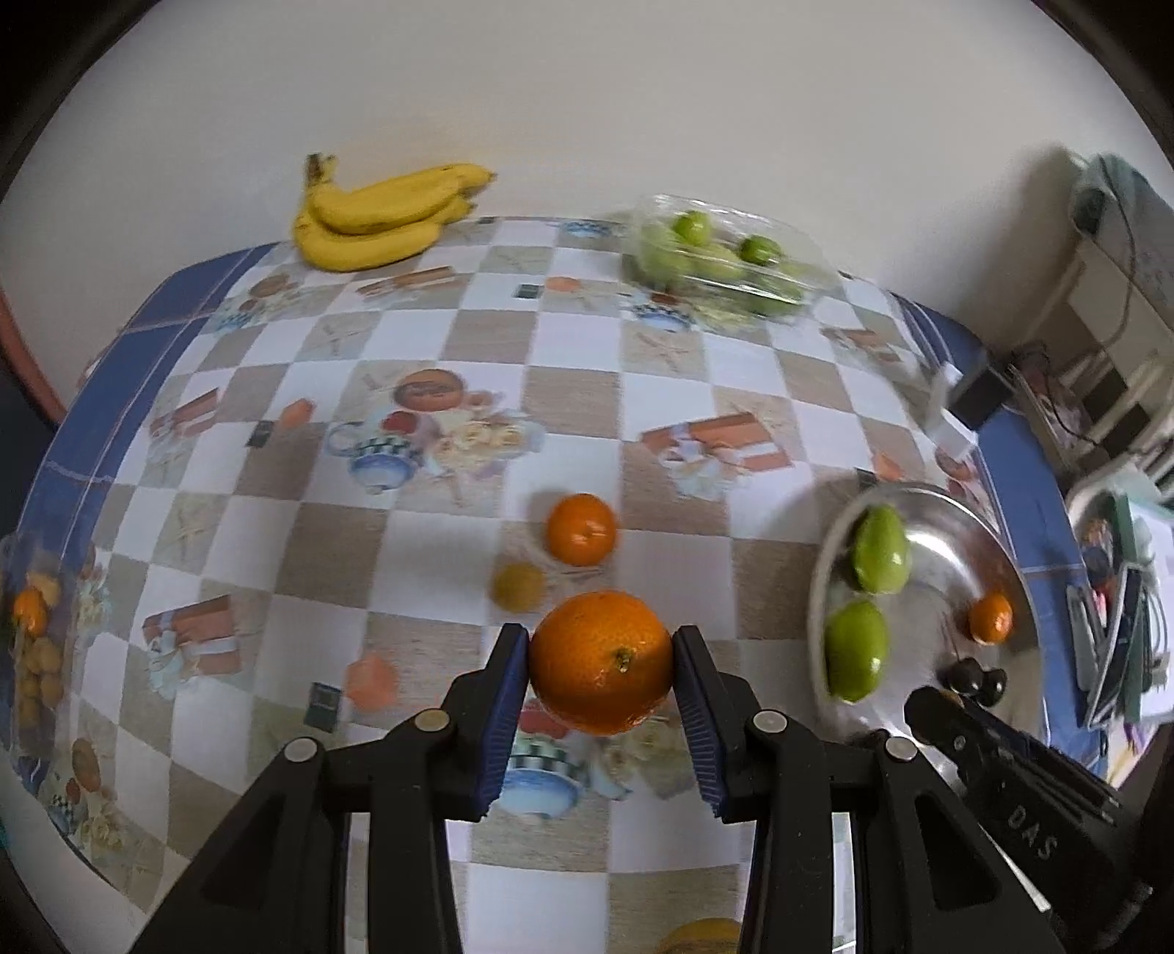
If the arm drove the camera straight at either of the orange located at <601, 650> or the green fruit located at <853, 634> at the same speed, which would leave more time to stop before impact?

the green fruit

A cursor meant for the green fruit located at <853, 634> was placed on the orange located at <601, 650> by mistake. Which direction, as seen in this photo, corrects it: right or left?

right

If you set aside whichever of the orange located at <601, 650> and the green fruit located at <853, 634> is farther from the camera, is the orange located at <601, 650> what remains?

yes

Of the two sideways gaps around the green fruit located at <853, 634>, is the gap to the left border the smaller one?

no

